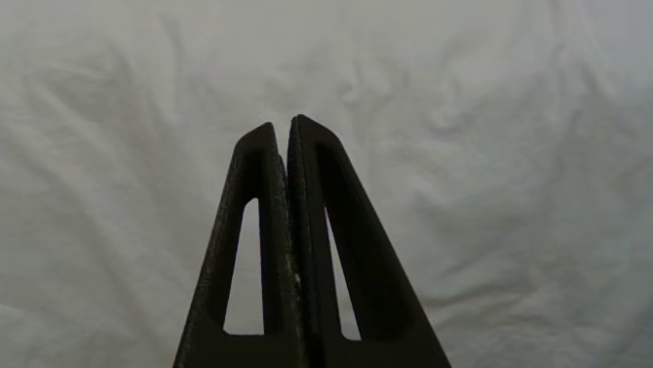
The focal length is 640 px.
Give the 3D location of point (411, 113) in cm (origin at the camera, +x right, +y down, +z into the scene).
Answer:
(6.0, -5.1, 47.7)

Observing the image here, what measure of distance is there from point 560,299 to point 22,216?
42.2 cm

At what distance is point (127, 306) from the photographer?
0.494 metres

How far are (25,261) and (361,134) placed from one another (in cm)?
27.4

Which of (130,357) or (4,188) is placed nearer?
(4,188)

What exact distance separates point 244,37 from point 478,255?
241 mm

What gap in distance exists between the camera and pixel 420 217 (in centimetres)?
48.6

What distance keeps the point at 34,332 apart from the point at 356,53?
1.102 ft

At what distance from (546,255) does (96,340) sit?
36.2cm

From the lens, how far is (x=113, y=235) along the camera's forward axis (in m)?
0.470

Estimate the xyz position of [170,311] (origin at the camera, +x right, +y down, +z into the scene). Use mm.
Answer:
(-124, 101, 493)

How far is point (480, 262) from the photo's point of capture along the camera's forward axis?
50.9 cm

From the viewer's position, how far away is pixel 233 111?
459mm

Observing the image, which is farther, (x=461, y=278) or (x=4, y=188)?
(x=461, y=278)

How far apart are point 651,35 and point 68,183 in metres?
0.435

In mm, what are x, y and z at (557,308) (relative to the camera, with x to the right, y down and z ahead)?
(179, 98, 534)

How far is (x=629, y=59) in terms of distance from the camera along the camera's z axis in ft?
1.576

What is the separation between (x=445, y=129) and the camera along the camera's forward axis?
18.84 inches

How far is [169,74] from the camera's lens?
17.83 inches

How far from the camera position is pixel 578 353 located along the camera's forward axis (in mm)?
546
